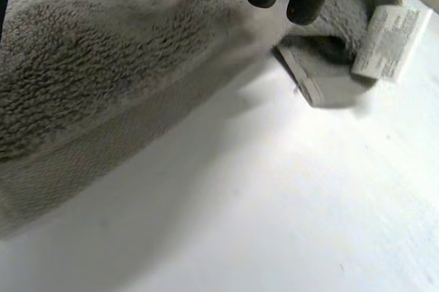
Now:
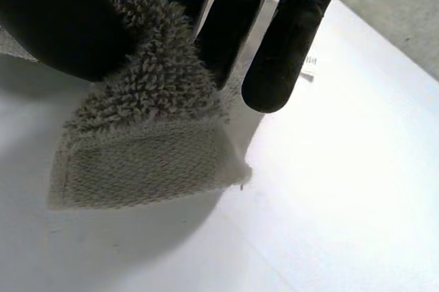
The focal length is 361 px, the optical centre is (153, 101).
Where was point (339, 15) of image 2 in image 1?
out of view
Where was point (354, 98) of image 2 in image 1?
out of view
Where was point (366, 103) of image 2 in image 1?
out of view
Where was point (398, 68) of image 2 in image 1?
out of view
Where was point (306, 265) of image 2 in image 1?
out of view
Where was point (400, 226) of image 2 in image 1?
out of view
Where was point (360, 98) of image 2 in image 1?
out of view
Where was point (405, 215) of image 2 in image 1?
out of view
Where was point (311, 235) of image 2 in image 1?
out of view
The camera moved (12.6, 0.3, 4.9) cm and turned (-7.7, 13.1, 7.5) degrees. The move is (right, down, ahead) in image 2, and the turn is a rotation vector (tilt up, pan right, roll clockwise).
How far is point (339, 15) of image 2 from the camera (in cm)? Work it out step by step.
In image 1: out of view, so can't triangulate
Depth by eye ≈ 53.5 cm
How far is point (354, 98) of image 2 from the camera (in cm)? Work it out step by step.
In image 1: out of view, so can't triangulate
Depth by eye ≈ 34.3 cm
